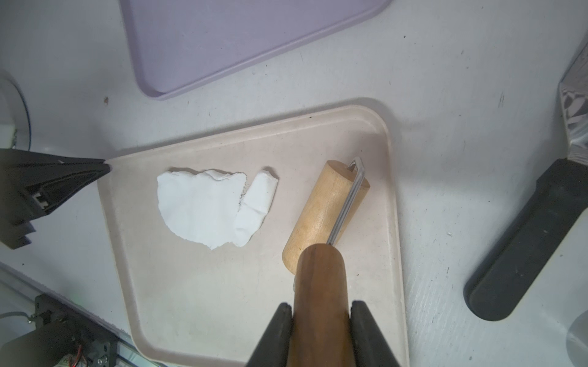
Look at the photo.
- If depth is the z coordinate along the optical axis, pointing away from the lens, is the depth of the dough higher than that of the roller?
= yes
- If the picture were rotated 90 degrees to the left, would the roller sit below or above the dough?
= above
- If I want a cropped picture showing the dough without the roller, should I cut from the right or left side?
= right
